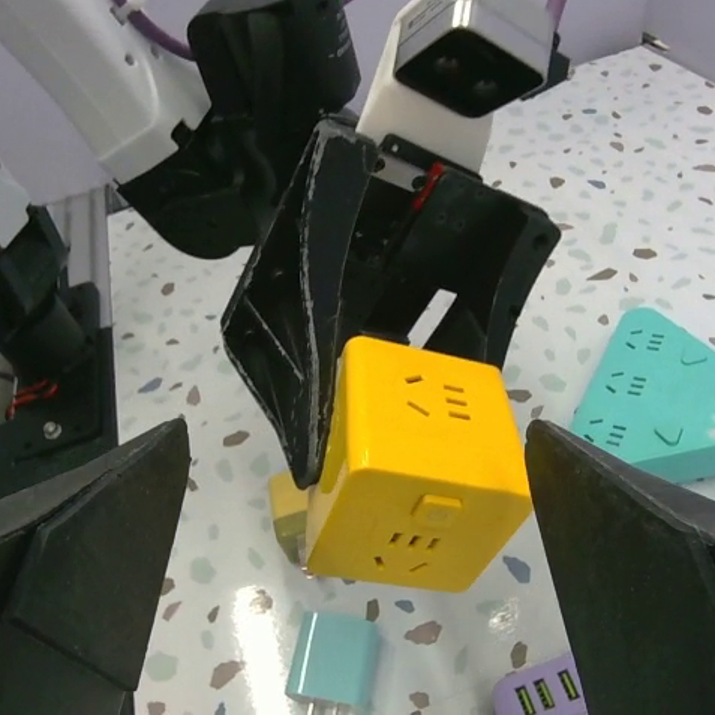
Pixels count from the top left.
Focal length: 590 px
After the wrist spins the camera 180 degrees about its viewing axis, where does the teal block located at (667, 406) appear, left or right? left
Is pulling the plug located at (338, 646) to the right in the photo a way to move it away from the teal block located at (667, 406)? no
